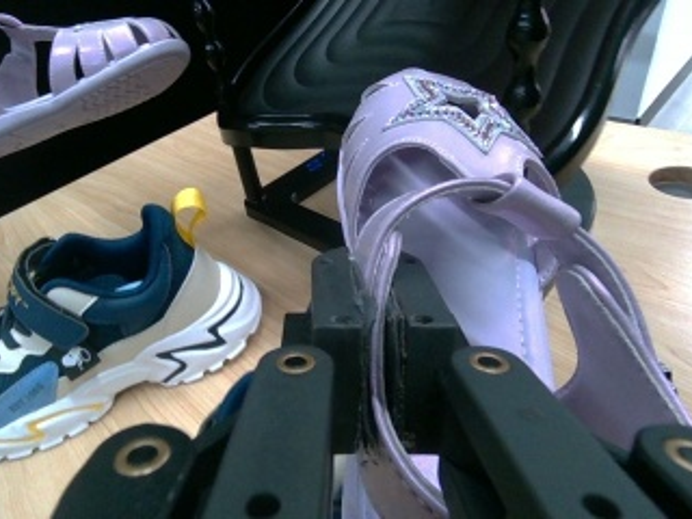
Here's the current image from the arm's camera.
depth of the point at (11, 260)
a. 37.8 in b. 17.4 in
b.
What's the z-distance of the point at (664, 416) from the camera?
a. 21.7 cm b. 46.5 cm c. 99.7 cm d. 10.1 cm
d.
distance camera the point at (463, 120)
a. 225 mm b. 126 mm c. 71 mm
b.
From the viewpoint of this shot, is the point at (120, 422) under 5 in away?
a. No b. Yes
a.
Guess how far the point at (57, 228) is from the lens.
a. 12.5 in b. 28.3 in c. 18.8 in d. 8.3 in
c.
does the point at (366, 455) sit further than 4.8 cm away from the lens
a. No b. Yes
b.
